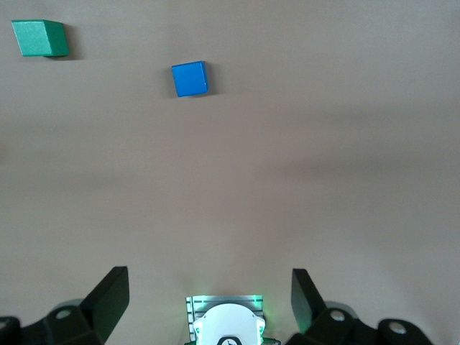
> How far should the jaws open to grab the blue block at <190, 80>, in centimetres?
5.1 centimetres.
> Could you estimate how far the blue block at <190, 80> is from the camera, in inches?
18.0 inches.
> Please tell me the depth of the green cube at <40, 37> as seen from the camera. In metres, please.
0.421 metres.
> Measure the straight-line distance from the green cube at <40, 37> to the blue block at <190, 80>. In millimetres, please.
234 millimetres.
